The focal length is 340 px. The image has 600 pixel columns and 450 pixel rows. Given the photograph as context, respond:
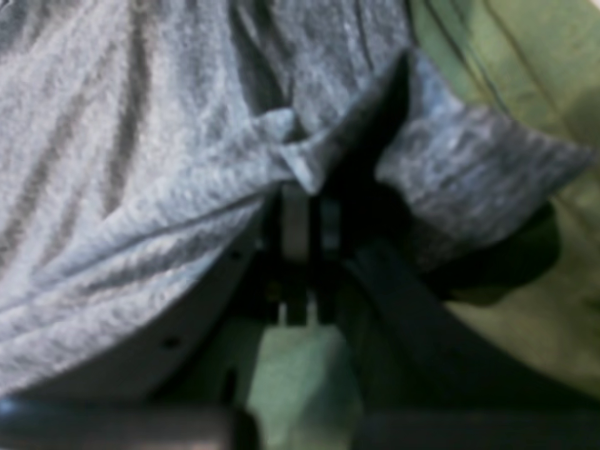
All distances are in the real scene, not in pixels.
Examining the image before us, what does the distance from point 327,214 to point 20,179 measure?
0.205m

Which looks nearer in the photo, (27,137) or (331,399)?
(331,399)

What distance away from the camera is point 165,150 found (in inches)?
6.45

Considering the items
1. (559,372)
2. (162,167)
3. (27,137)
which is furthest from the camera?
(27,137)

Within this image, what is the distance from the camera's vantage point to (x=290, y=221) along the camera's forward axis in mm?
94

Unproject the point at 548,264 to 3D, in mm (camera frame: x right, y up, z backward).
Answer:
(69, -11, -93)

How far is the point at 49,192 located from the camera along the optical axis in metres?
0.190

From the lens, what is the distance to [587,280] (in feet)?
0.293

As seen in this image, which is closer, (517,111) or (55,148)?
(517,111)

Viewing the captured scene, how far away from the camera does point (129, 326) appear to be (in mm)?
135

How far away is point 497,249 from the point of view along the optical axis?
98mm

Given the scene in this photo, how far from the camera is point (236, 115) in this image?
15.0cm

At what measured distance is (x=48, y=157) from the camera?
0.199 meters

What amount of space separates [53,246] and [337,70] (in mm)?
163

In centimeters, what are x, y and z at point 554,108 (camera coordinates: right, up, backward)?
(8.3, 3.8, -11.0)

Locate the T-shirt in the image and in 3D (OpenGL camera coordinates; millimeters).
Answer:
(94, 188), at (-105, 19, -177)

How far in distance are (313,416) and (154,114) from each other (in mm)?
155

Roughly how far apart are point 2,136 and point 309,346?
0.805 feet
